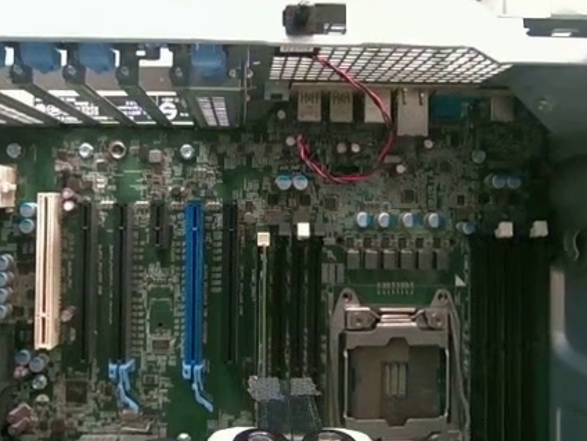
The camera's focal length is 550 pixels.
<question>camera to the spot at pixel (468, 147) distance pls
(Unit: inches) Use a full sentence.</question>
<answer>The camera is separated from the spot at pixel (468, 147) by 13 inches.</answer>
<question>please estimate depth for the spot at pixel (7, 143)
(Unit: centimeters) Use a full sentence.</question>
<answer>The range from the camera to the spot at pixel (7, 143) is 30 centimeters.</answer>
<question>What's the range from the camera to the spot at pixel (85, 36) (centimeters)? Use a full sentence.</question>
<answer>From the lens, the spot at pixel (85, 36) is about 16 centimeters away.</answer>
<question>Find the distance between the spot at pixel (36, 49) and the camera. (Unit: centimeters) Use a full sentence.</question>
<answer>The distance between the lens and the spot at pixel (36, 49) is 18 centimeters.</answer>
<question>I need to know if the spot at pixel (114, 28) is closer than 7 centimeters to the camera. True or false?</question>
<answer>false</answer>
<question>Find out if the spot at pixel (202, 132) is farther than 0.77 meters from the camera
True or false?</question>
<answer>false</answer>
